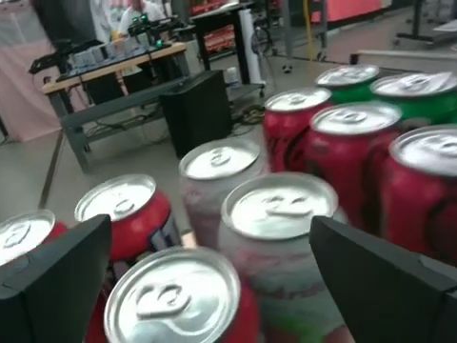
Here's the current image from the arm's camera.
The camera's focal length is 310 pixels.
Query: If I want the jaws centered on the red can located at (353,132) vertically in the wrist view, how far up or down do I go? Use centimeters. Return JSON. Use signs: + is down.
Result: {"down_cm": -1.4}
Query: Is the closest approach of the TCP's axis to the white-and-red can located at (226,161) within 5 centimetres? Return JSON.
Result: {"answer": true}
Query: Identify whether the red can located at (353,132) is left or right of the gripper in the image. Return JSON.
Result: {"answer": "right"}
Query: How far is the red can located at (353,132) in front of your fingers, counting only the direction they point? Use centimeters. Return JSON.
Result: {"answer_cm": 9.5}
